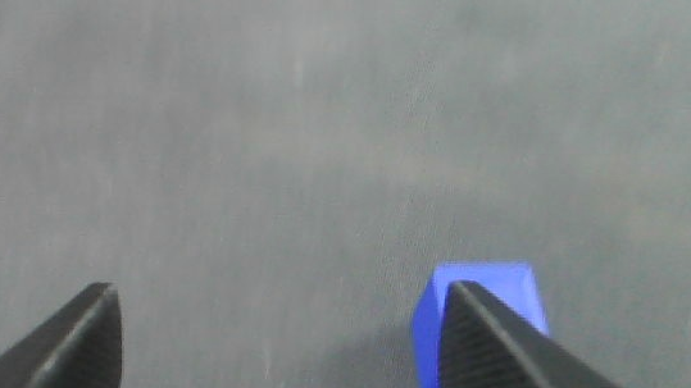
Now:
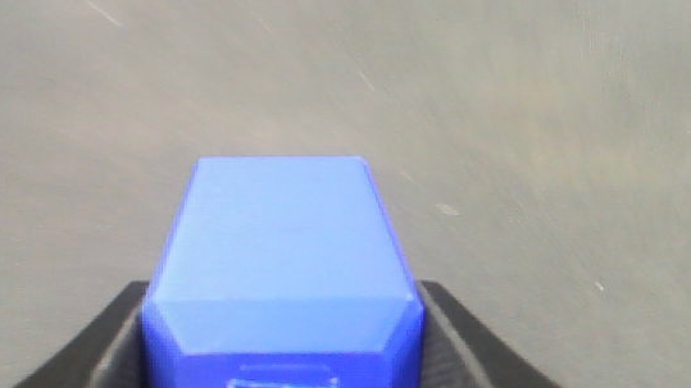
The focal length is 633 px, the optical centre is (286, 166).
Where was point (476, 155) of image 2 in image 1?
[588, 204]
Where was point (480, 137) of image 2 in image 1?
[592, 192]
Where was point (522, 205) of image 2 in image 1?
[628, 249]
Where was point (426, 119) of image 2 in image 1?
[546, 171]
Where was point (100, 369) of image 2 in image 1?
on the gripper
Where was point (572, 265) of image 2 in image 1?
[671, 304]
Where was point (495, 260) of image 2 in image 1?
[603, 287]
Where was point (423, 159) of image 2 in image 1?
[543, 199]
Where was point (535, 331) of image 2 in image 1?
[637, 350]
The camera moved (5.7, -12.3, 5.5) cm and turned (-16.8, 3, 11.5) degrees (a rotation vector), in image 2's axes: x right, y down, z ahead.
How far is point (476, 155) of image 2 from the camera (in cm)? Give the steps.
Same point in image 1: (588, 204)
Lens distortion: small
Without the rotation = (588, 204) rotated by (16.8, -3, -11.5) degrees = (542, -42)
Parallax in y = -42 - 155 = -197 px
Pixels from centre = -42 - 166 = -208 px
Depth = (focal length * move down - pixels from centre * move ahead) / parallax = (633 * (-12.3) - (-208) * 5.5) / (-197) = (-7785.9 - (-1144)) / (-197) = -6641.9 / (-197) = 33.7 cm
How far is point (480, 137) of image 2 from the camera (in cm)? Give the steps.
Same point in image 1: (592, 192)
Lens distortion: small
Without the rotation = (592, 192) rotated by (16.8, -3, -11.5) degrees = (545, -55)
Parallax in y = -55 - 137 = -192 px
Pixels from centre = -55 - 166 = -221 px
Depth = (focal length * move down - pixels from centre * move ahead) / parallax = (633 * (-12.3) - (-221) * 5.5) / (-192) = (-7785.9 - (-1215.5)) / (-192) = -6570.4 / (-192) = 34.2 cm
